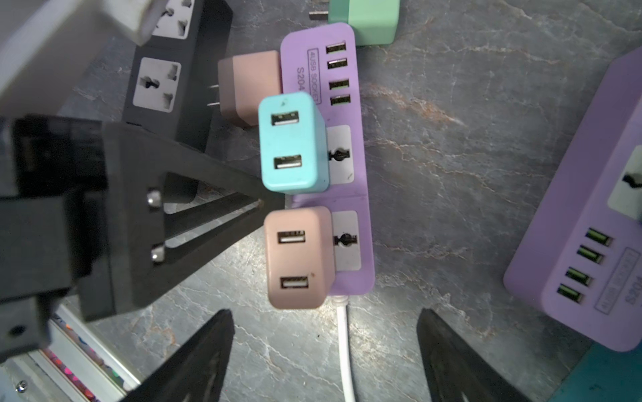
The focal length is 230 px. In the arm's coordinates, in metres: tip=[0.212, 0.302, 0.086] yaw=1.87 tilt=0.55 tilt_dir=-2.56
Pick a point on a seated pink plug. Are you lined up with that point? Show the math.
Seated pink plug: at (297, 257)
Where the gripper would land: (333, 285)
Offset right in the picture ≈ -0.010 m
Offset up in the picture ≈ 0.025 m
Picture right, in the arm's axes = (cos(yaw), sin(yaw)) = (cos(1.87), sin(1.87)) = (-0.295, 0.956)
Picture up, in the arm's axes = (-sin(yaw), cos(yaw)) = (-0.956, -0.295)
Move = offset right · picture right + offset up · picture up = -0.010 · (-0.295, 0.956) + 0.025 · (-0.956, -0.295) = (-0.021, -0.017) m
Goal = tip + move = (0.212, 0.302) + (-0.021, -0.017) = (0.191, 0.285) m
Distance to move = √((-0.021)² + (-0.017)²) = 0.027 m
Lined up (within 0.02 m)? 0.027 ≥ 0.02, so no
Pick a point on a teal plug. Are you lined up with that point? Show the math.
Teal plug: at (292, 142)
Where the gripper would land: (333, 285)
Offset right in the picture ≈ -0.011 m
Offset up in the picture ≈ 0.072 m
Picture right, in the arm's axes = (cos(yaw), sin(yaw)) = (cos(1.87), sin(1.87)) = (-0.295, 0.956)
Picture up, in the arm's axes = (-sin(yaw), cos(yaw)) = (-0.956, -0.295)
Move = offset right · picture right + offset up · picture up = -0.011 · (-0.295, 0.956) + 0.072 · (-0.956, -0.295) = (-0.066, -0.032) m
Goal = tip + move = (0.212, 0.302) + (-0.066, -0.032) = (0.146, 0.270) m
Distance to move = √((-0.066)² + (-0.032)²) = 0.073 m
Lined up (within 0.02 m)? 0.073 ≥ 0.02, so no
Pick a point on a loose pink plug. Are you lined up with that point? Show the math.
Loose pink plug: at (250, 87)
Where the gripper would land: (333, 285)
Offset right in the picture ≈ -0.056 m
Offset up in the picture ≈ 0.122 m
Picture right, in the arm's axes = (cos(yaw), sin(yaw)) = (cos(1.87), sin(1.87)) = (-0.295, 0.956)
Picture up, in the arm's axes = (-sin(yaw), cos(yaw)) = (-0.956, -0.295)
Move = offset right · picture right + offset up · picture up = -0.056 · (-0.295, 0.956) + 0.122 · (-0.956, -0.295) = (-0.100, -0.090) m
Goal = tip + move = (0.212, 0.302) + (-0.100, -0.090) = (0.112, 0.212) m
Distance to move = √((-0.100)² + (-0.090)²) = 0.135 m
Lined up (within 0.02 m)? 0.135 ≥ 0.02, so no
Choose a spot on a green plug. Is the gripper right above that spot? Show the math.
Green plug: at (368, 21)
Where the gripper would land: (333, 285)
Offset right in the picture ≈ 0.024 m
Offset up in the picture ≈ 0.157 m
Picture right, in the arm's axes = (cos(yaw), sin(yaw)) = (cos(1.87), sin(1.87)) = (-0.295, 0.956)
Picture up, in the arm's axes = (-sin(yaw), cos(yaw)) = (-0.956, -0.295)
Move = offset right · picture right + offset up · picture up = 0.024 · (-0.295, 0.956) + 0.157 · (-0.956, -0.295) = (-0.157, -0.023) m
Goal = tip + move = (0.212, 0.302) + (-0.157, -0.023) = (0.055, 0.279) m
Distance to move = √((-0.157)² + (-0.023)²) = 0.159 m
Lined up (within 0.02 m)? 0.159 ≥ 0.02, so no
